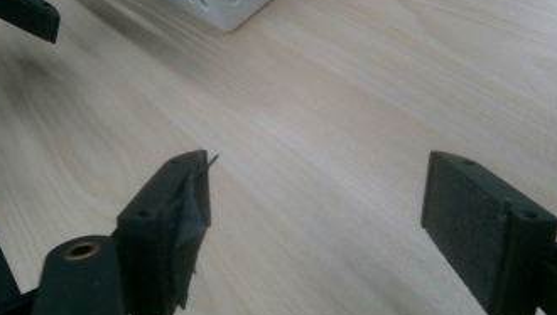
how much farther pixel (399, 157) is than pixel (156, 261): 10.1 cm.
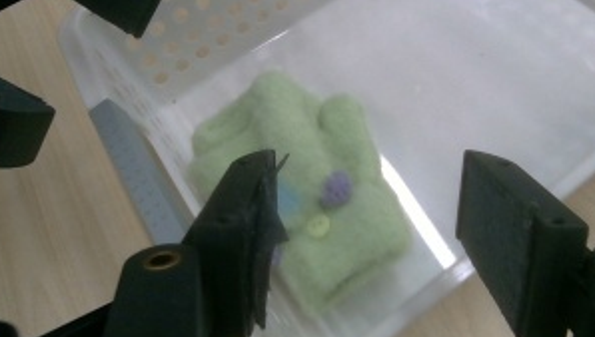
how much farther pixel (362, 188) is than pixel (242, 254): 12.4 cm.
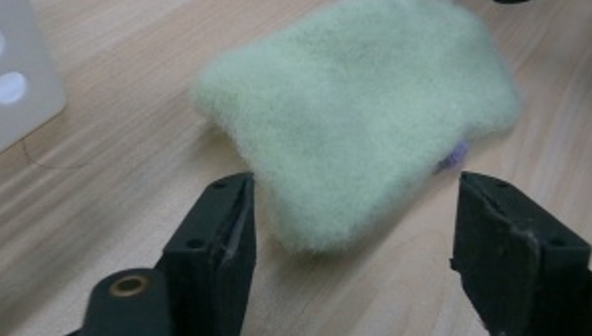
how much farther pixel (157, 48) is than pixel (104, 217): 3.4 cm.
